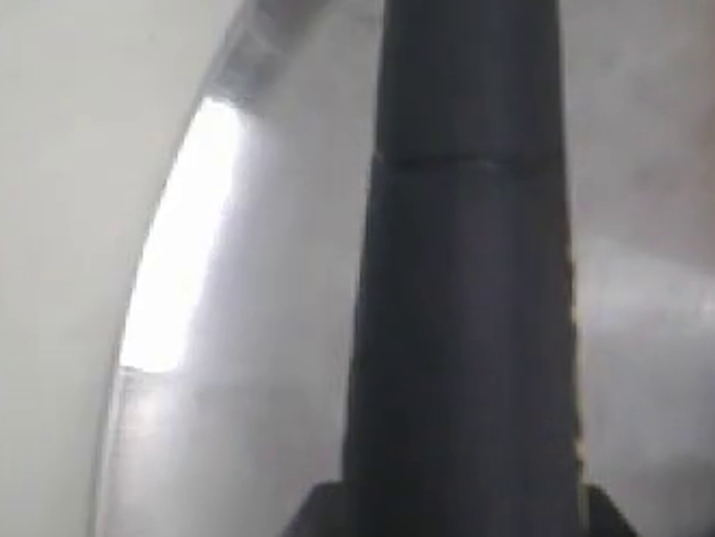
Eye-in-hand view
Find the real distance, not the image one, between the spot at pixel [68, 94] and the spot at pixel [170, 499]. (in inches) Around 5.3in, point to point.
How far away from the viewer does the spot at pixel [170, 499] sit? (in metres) I'd say 0.184m.
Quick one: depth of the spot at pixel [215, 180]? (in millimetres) Roughly 196mm from the viewpoint.
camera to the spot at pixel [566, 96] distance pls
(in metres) Depth: 0.159m.
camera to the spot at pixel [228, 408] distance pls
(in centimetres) The depth is 18.3cm.
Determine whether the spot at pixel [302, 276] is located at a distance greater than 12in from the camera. no
